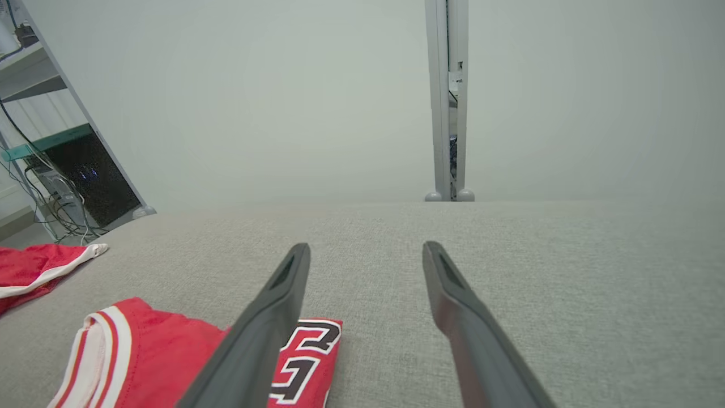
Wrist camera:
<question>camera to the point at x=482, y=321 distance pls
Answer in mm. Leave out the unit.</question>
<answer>72</answer>
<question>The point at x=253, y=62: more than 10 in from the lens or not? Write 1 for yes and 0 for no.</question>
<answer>1</answer>
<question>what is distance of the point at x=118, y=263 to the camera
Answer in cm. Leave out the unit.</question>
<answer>38.1</answer>
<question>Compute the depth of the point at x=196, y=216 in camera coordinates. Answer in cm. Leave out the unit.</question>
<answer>48.9</answer>
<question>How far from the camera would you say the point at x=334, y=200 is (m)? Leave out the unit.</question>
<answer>0.743</answer>
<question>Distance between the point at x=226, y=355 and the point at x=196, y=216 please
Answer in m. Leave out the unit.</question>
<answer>0.503</answer>
